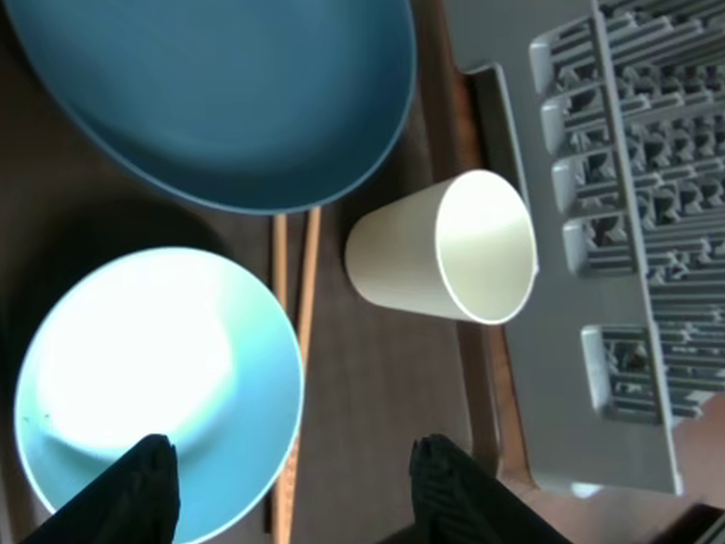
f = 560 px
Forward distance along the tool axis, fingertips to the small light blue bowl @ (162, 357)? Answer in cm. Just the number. 14.6
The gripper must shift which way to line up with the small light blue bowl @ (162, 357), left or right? left
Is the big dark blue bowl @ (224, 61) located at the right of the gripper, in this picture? No
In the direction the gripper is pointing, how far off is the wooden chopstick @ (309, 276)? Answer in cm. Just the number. 20.7
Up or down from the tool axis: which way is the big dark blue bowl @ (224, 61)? up
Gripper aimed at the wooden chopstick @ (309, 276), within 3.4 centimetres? No
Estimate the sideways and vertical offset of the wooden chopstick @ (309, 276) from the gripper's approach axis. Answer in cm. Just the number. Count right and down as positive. (0.9, 7.0)
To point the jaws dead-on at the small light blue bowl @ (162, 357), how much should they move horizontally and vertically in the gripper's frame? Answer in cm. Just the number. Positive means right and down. (-6.0, 8.2)
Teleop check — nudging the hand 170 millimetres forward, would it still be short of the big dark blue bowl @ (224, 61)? Yes
